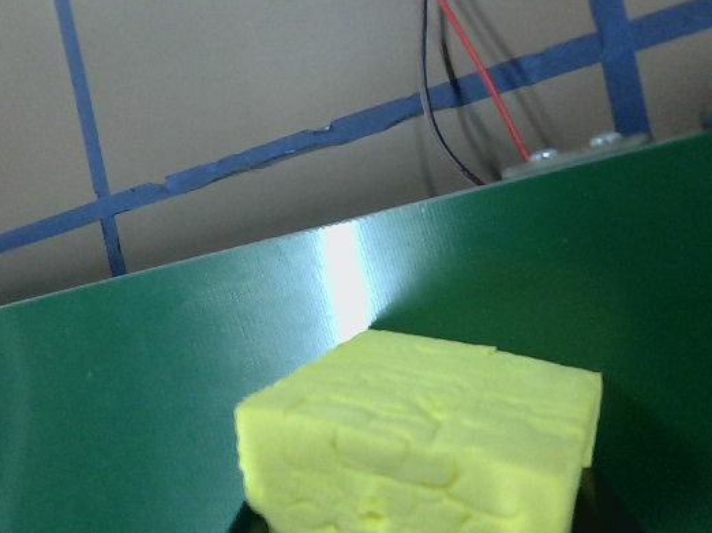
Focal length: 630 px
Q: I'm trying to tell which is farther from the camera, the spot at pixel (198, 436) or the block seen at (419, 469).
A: spot at pixel (198, 436)
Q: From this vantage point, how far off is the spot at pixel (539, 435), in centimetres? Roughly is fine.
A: 12
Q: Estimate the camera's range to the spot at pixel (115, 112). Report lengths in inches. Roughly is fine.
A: 12
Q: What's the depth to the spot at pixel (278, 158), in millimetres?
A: 261
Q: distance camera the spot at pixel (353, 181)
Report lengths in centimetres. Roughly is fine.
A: 25
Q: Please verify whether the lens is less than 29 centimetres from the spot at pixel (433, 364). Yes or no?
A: Yes
